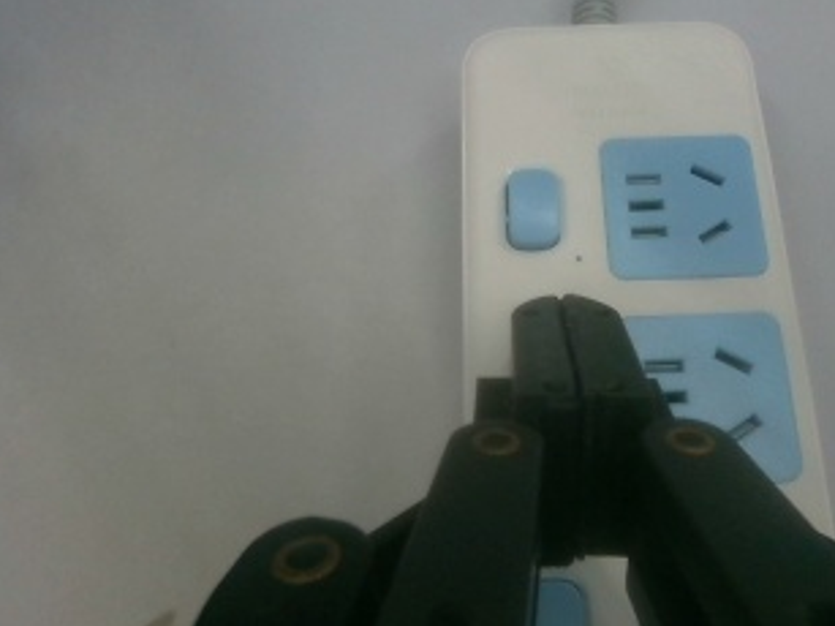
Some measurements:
1. Determine the distance from the blue socket at pixel 678,202 to the blue switch at pixel 531,208. Measure in centimeters. Roughly is fine. Digits only.
3
2. How far should the jaws open to grab the blue socket at pixel 678,202 in centimeters? Roughly is fine. Digits only.
3
3. What distance separates the blue socket at pixel 678,202 from the camera in centimeters? Roughly is fine. Digits only.
13
